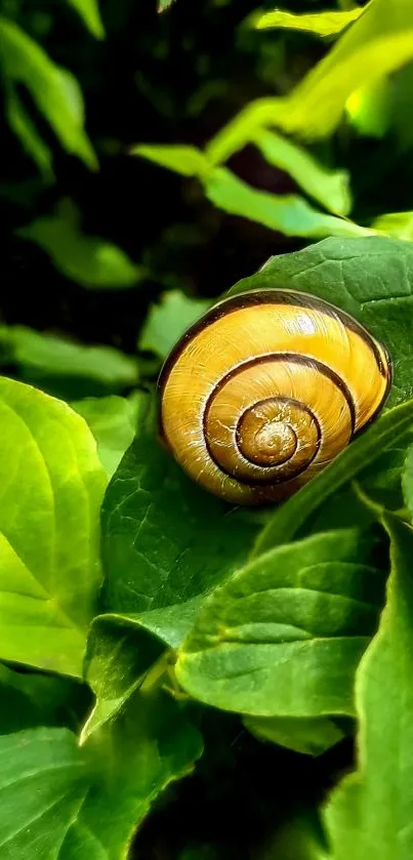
**Question:** Next: depth of the sunlit leaf @ (275,208) minus depth of the green leaf @ (164,531). Measure in inches.
**Answer:** 1.5 inches

**Question:** Please report the distance between the lens and the spot at pixel (280,182). Measure in inches.
**Answer:** 6.8 inches

**Question:** The green leaf @ (164,531) to the sunlit leaf @ (275,208), how far in inches?
**Answer:** 2.1 inches

**Question:** Report the depth value at the snail shell @ (269,394). Measure in inches.
**Answer:** 4.3 inches

**Question:** depth of the spot at pixel (334,190)
Measure in inches.
**Answer:** 5.9 inches

**Question:** How far away does the spot at pixel (332,585) sit from the point where this was shot in inches?
**Answer:** 3.8 inches

**Question:** Taking depth into account, what's the distance between the snail shell @ (269,394) and the spot at pixel (332,585) in inches?
**Answer:** 0.8 inches

